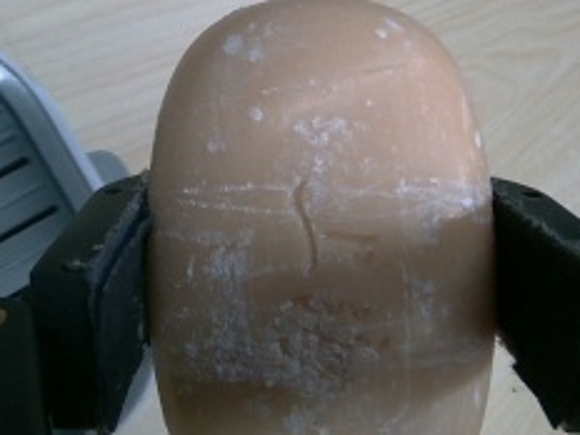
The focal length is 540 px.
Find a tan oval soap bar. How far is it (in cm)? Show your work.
Location: (323, 326)
Edges: (151, 238), (491, 238)
Apparent size = 491 - 151 = 340 px
Real size ≈ 5.3 cm
Depth = focal length * real size / apparent size = 540 * 5.3 / 340 = 8.4 cm
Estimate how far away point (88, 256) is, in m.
0.070
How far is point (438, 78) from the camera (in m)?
0.085
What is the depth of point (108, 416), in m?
0.072
